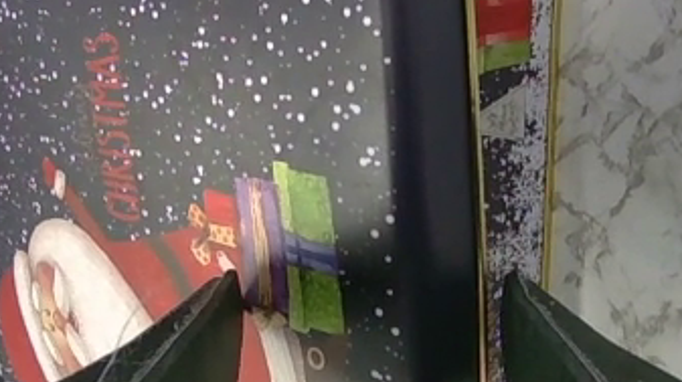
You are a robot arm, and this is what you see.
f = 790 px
Moving straight along its axis, the tool tip reaches the level of the lid at (181, 65) after 3.3 cm.
To line the gripper up with the lid at (181, 65), it needs to move 3.5 cm to the left.
